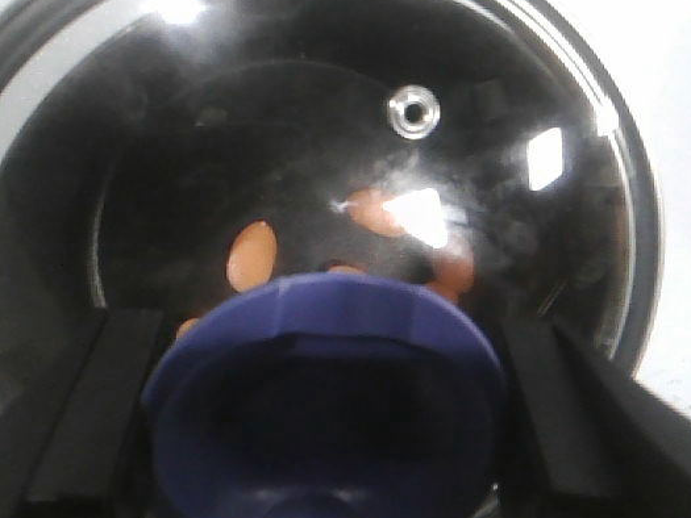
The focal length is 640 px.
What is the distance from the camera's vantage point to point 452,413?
9.6 centimetres

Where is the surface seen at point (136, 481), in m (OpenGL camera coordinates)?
(-0.027, -0.029, -0.087)

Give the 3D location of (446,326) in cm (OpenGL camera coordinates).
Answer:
(1.4, -1.0, -9.3)

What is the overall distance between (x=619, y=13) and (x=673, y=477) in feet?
0.748

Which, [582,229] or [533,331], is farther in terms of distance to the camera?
[582,229]

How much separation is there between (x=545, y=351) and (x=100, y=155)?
172 millimetres

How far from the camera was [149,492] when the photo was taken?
0.094m

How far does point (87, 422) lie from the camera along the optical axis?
0.272 feet

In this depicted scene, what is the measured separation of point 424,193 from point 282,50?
0.260ft

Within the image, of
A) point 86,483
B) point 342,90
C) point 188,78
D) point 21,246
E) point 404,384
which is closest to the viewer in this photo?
point 86,483

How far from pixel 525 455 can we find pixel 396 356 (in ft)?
0.071

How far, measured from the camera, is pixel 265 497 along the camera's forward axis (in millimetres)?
97

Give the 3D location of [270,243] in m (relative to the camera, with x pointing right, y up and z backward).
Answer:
(-0.030, 0.006, -0.255)

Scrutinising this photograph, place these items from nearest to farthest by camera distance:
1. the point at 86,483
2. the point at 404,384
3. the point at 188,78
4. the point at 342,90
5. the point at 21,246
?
the point at 86,483, the point at 404,384, the point at 21,246, the point at 188,78, the point at 342,90

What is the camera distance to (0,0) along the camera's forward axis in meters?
0.216

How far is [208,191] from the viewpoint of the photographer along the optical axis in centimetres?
24.8

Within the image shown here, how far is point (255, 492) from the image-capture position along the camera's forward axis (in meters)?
0.097

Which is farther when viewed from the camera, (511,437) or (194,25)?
(194,25)

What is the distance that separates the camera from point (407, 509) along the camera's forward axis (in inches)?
3.86

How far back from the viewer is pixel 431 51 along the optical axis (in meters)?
0.229

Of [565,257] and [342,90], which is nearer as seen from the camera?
[565,257]

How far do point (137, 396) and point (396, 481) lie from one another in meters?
0.039

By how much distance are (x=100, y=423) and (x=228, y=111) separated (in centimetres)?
16.8
